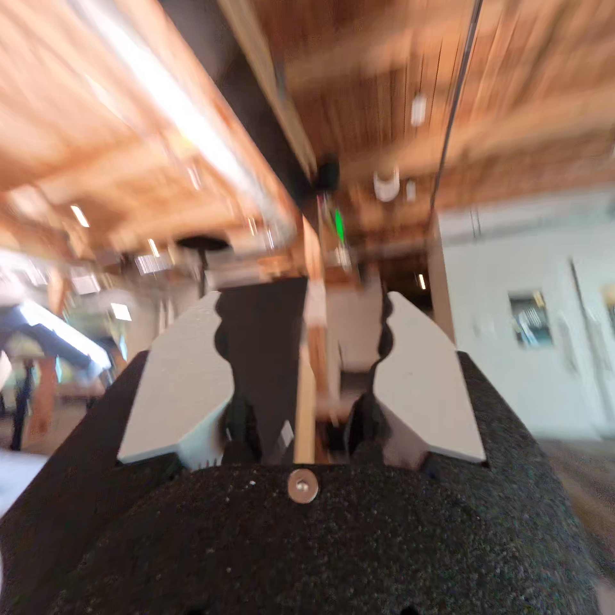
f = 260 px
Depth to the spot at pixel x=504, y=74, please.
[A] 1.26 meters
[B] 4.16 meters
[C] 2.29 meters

[C]

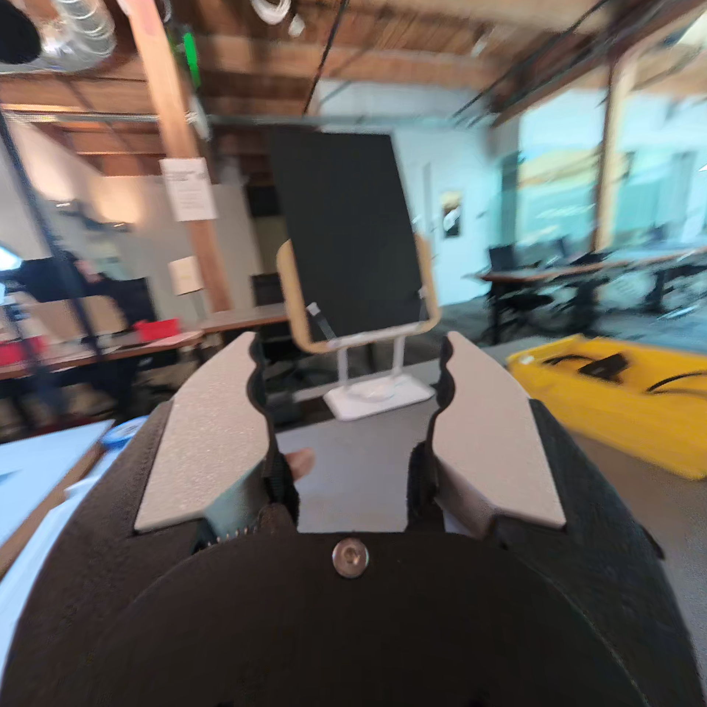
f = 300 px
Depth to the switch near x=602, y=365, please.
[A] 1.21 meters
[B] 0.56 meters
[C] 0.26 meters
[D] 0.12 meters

[B]

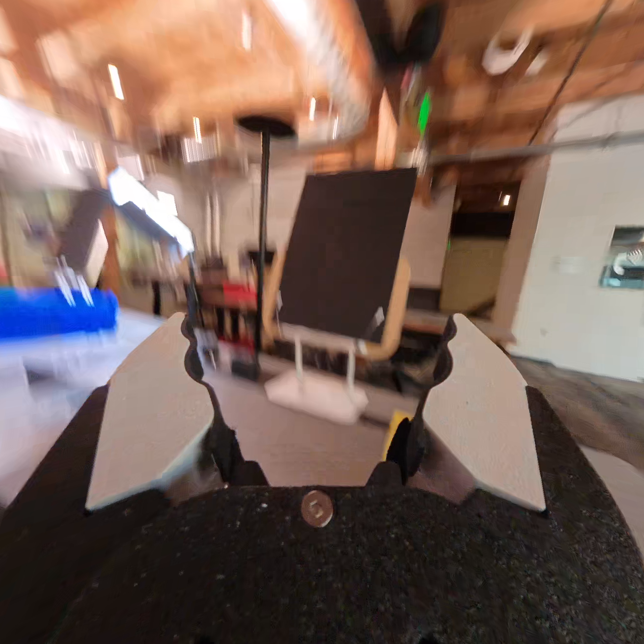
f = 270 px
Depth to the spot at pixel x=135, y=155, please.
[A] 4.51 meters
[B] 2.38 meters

[A]

